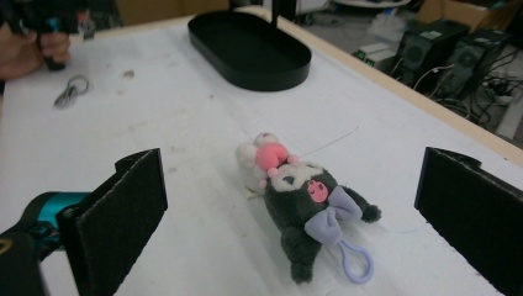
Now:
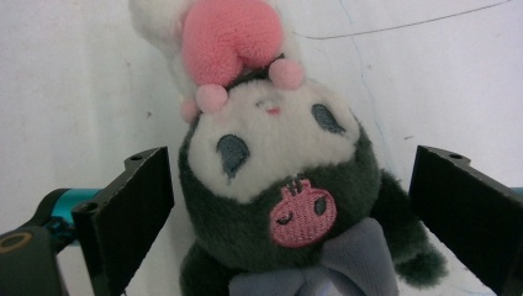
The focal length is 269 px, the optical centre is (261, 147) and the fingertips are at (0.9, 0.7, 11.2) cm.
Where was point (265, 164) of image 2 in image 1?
[300, 178]
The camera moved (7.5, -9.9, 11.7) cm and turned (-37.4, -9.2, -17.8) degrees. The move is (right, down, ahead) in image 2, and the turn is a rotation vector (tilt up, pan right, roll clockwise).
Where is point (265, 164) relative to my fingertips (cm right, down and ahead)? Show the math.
Same point in image 1: (300, 178)
Lens distortion: small
Corrected for the turn = (300, 178) rotated by (37.4, 9.2, 17.8) degrees = (373, 9)
Disparity in y = 9 − 164 = -155 px
Pixels from centre = 9 − 147 = -138 px
Depth = (focal length × move down − pixels from centre × move ahead) / disparity = (269 × (-9.9) − (-138) × 11.7) / (-155) = (-2663.1 − (-1614.6)) / (-155) = -1048.5 / (-155) = 6.8 cm
Right of the camera = (x − centre x) × depth / focal length = (265 − 261) × 6.8 / 269 = 0.1 cm
Down from the camera = (y − centre y) × depth / focal length = (164 − 147) × 6.8 / 269 = 0.4 cm
From the fingertips = (right, down, depth) − fingertips = (0.1, 0.4, 6.8) − (0.9, 0.7, 11.2) = (-0.8, -0.3, -4.4) cm
If I closed now, would that point be between the fingertips? maybe
